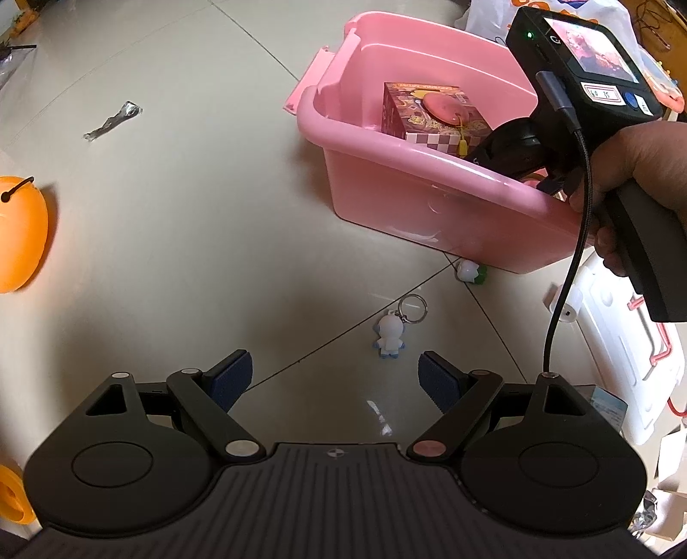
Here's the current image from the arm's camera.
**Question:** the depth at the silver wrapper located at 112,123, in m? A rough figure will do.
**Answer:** 0.38 m or so.

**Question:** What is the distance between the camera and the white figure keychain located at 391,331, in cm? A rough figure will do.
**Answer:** Somewhere near 29 cm.

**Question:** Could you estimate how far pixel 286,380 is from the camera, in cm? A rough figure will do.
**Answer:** About 29 cm from the camera.

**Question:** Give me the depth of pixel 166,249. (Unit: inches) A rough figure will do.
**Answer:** About 13 in.

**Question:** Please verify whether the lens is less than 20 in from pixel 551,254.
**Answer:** Yes

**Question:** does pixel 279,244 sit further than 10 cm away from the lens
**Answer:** Yes

